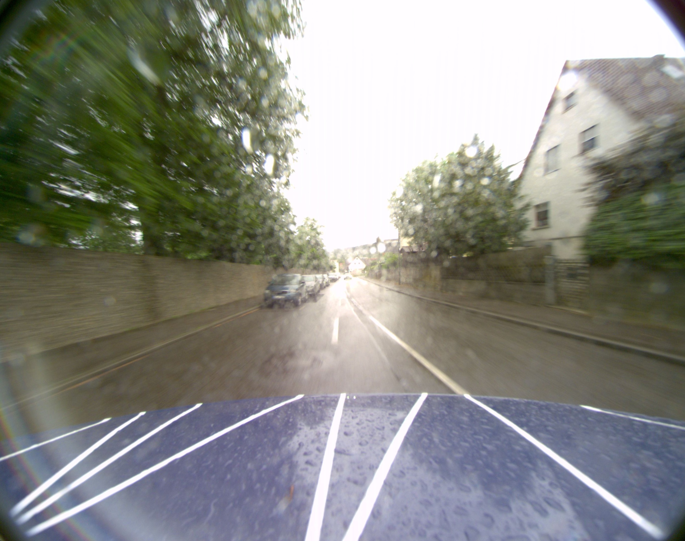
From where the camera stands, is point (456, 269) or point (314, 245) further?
point (314, 245)

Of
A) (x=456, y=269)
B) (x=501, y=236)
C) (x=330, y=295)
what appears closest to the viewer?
(x=501, y=236)

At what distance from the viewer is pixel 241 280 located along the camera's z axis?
1423 cm

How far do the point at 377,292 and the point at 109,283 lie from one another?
15717mm

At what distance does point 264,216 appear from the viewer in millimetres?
15425

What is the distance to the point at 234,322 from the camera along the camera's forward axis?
8.41m

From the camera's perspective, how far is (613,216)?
20.2 ft

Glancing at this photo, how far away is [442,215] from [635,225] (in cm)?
761

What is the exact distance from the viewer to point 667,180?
5632 mm

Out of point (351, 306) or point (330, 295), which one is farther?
point (330, 295)

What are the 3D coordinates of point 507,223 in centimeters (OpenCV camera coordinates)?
(733, -221, 1078)

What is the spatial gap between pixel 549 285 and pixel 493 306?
207cm

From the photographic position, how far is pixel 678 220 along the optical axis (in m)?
4.89

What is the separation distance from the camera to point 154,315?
25.4 ft

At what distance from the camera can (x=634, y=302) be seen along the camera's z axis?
18.9 feet

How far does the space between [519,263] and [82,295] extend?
13.6 metres

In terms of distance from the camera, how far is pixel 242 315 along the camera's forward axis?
9.29m

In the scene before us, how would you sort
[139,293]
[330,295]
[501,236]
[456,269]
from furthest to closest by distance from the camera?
[330,295] > [456,269] > [501,236] > [139,293]

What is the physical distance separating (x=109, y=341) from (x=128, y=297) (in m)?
1.31

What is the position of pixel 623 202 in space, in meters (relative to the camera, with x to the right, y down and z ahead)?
(7.13, -1.81, 6.13)

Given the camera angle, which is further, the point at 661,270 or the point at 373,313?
the point at 373,313

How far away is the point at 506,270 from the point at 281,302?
9.60 metres

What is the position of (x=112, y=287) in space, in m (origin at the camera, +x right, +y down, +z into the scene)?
(-6.20, 0.39, 6.45)
